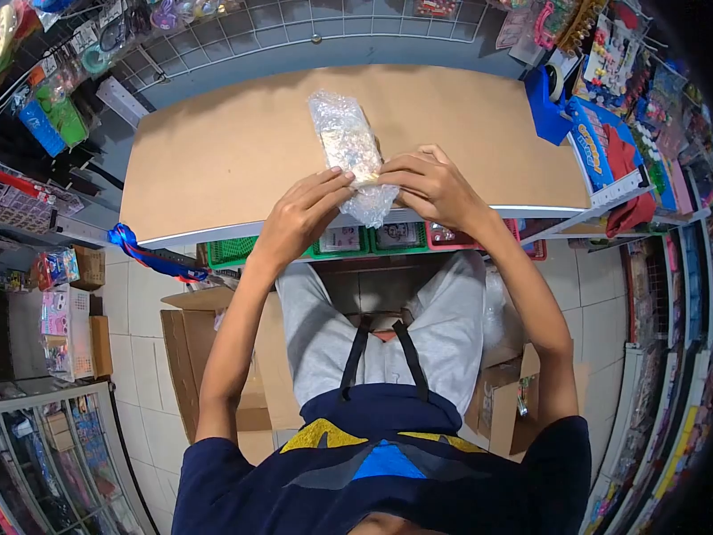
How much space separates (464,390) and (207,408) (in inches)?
18.91

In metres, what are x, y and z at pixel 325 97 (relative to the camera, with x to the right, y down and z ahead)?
(-0.041, -0.278, 0.386)

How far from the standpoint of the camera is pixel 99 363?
2.880 feet

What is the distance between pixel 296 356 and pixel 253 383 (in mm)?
661

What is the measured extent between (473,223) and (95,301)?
1743mm

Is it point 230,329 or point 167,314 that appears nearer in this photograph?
point 230,329

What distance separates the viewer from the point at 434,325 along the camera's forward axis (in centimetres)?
56.3

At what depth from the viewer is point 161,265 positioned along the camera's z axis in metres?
0.433

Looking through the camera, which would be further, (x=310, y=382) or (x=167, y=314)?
(x=167, y=314)

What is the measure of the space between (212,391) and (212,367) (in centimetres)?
3.4

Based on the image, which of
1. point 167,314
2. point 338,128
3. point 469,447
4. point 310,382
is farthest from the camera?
point 167,314

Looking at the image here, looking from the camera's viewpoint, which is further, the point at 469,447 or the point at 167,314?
the point at 167,314

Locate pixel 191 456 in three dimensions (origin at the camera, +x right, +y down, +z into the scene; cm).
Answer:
(-18.1, 22.0, 21.6)

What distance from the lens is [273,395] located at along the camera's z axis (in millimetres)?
757

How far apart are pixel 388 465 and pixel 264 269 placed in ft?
0.913

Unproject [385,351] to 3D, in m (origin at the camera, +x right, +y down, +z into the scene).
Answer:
(0.062, 0.171, 0.546)

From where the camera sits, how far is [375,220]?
0.319 metres

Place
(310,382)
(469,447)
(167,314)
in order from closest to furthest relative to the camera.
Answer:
1. (469,447)
2. (310,382)
3. (167,314)

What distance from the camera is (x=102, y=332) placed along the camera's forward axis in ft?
3.121

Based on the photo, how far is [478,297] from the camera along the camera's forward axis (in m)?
0.611

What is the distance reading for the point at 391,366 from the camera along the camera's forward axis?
20.10 inches

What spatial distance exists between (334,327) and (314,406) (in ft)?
0.557

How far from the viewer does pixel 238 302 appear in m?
0.336
